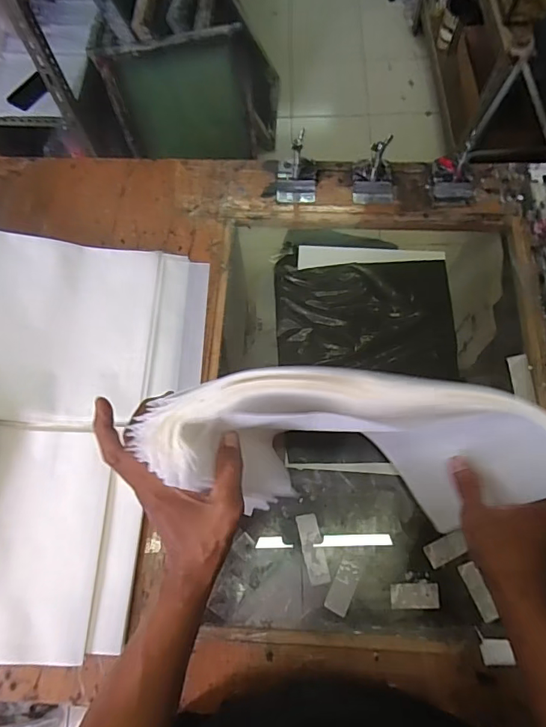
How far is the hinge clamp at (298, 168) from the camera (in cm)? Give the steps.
Edges: (301, 128), (298, 204)
True size ≈ 11.5 cm
Size in the image = √((301 - 298)² + (204 - 128)²) = 76 px
Focal length ≈ 470 px
Distance from the camera = focal length · true size / size in the image = 470 · 11.5 / 76 = 71.1 cm
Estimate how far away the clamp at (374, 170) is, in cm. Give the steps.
Edges: (389, 135), (391, 203)
True size ≈ 10.2 cm
Size in the image = √((391 - 389)² + (203 - 135)²) = 68 px
Distance from the camera = focal length · true size / size in the image = 470 · 10.2 / 68 = 70.5 cm
